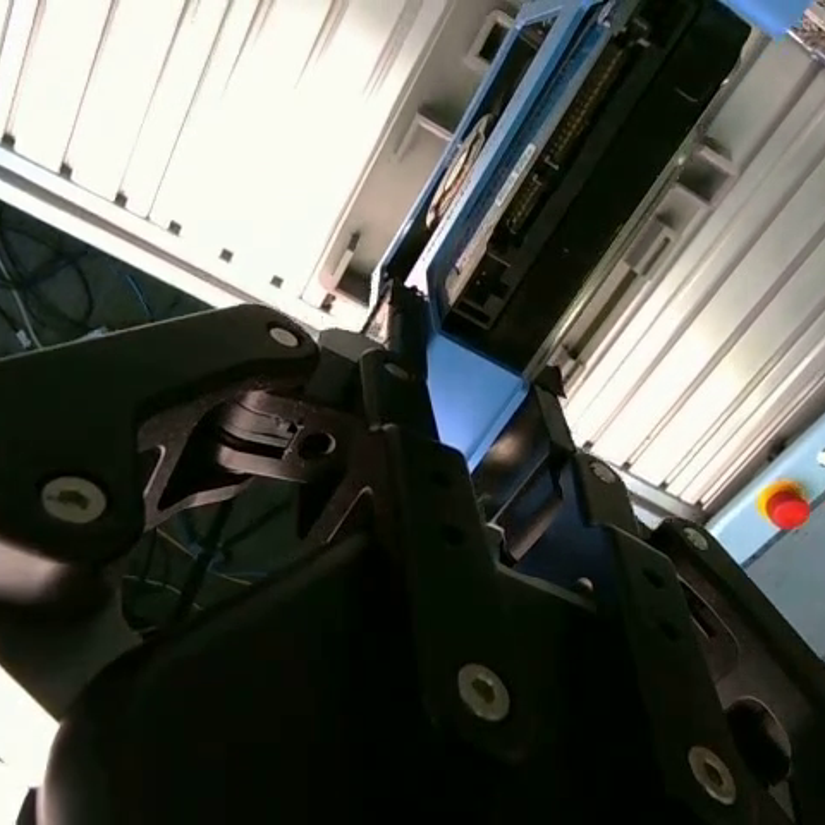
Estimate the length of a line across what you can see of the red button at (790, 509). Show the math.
Actual size ≈ 3.3 cm
Opposite edges: (765, 509), (810, 509)
Size in the image = 810 - 765 = 45 px
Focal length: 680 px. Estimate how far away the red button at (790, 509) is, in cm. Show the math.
Distance = focal length * actual size / size in the image = 680 * 3.3 / 45 = 49.9 cm
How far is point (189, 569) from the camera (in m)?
1.629
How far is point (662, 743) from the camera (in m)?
0.069
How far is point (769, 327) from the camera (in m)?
0.507
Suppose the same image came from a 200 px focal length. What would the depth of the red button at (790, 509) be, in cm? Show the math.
Distance = focal length * actual size / size in the image = 200 * 3.3 / 45 = 14.7 cm
